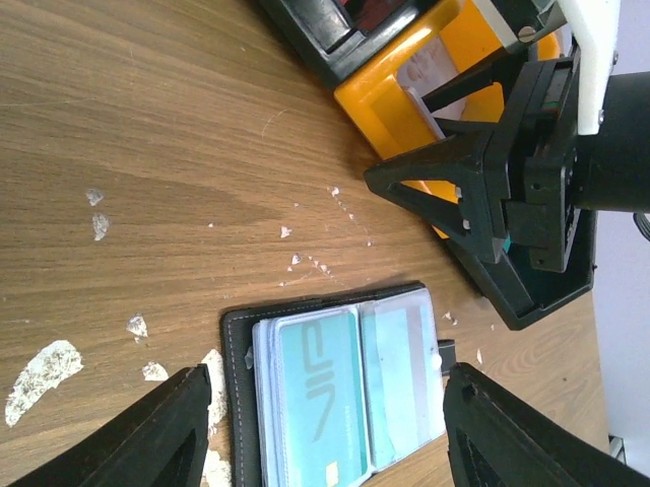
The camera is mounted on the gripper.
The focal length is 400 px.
Question: Report the depth value at the spot at pixel (641, 306). (Unit: centimetres)
Answer: 58.5

Question: Report the depth value at the open card holder @ (239, 406). (Unit: centimetres)
Answer: 16.8

Question: Report the depth value at the spot at pixel (571, 293). (Unit: centimetres)
Answer: 31.1

Question: Report the depth value at the spot at pixel (534, 124). (Unit: centimetres)
Answer: 15.2

Question: Report the depth value at the spot at pixel (290, 457). (Unit: centimetres)
Answer: 17.5

